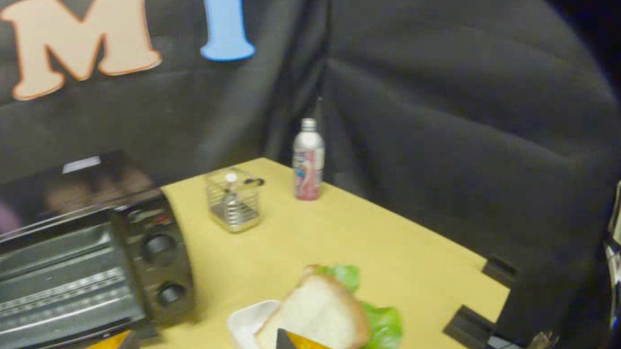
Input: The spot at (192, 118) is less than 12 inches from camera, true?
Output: no
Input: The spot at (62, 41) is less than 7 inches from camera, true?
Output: no
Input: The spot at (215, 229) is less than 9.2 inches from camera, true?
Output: no
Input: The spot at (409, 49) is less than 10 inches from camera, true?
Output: no
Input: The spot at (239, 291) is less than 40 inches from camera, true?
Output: yes
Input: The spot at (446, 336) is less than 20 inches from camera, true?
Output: yes
